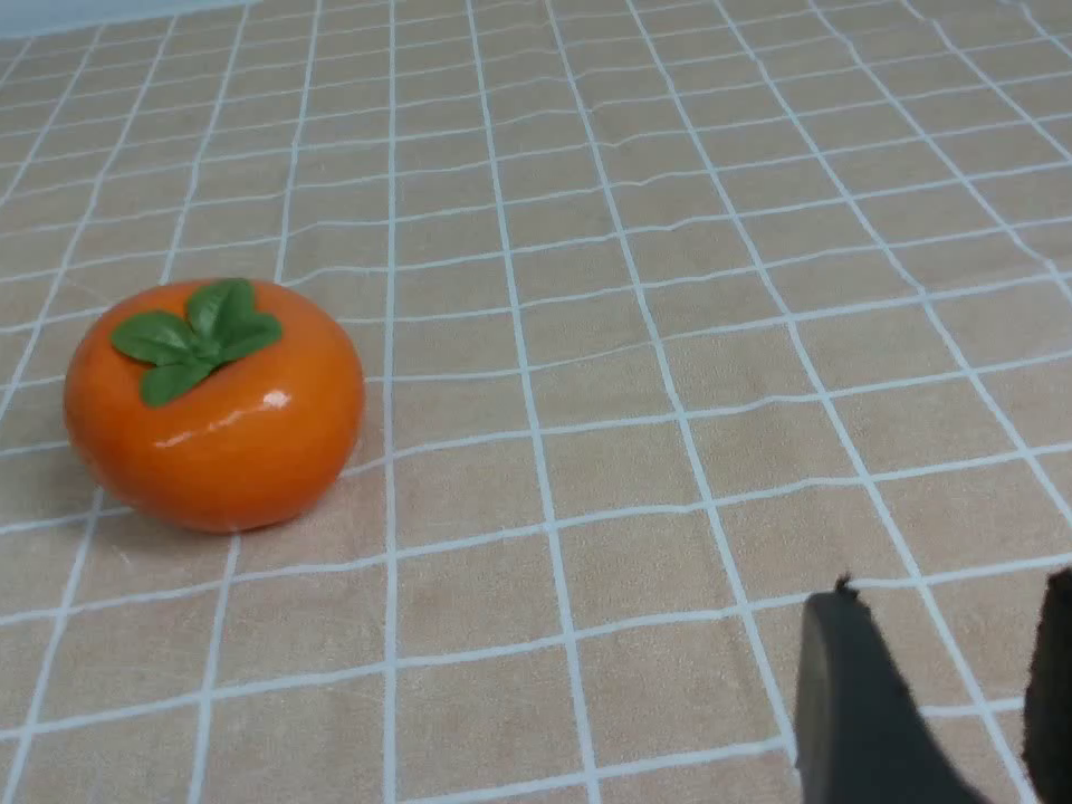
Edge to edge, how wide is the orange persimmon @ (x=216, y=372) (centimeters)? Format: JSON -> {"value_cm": 8.3}
